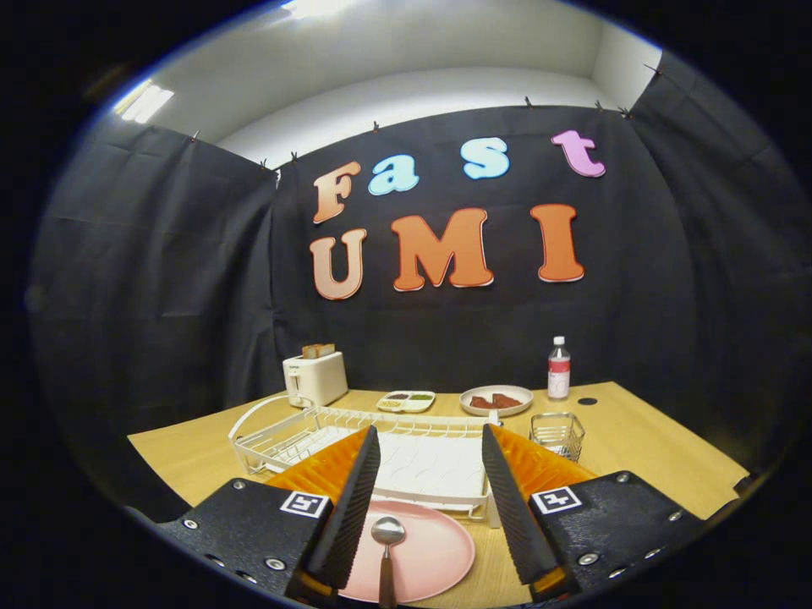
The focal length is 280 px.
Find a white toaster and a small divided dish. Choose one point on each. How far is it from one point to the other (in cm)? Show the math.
White toaster: at (314, 376), depth ≈ 68.3 cm
Small divided dish: at (405, 401), depth ≈ 72.4 cm
Gap in the image plane ≈ 25.6 cm
Depth gap = 72.4 − 68.3 = 4.1 cm
Total distance = √(gap in the image plane² + depth gap²) = √(25.6² + 4.1²) = 25.9 cm
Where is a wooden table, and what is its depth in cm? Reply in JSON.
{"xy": [638, 449], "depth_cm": 29.7}
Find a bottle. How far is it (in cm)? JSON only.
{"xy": [557, 369], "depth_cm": 62.5}
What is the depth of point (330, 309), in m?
1.02
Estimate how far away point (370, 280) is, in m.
0.98
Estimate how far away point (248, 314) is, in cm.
101.1
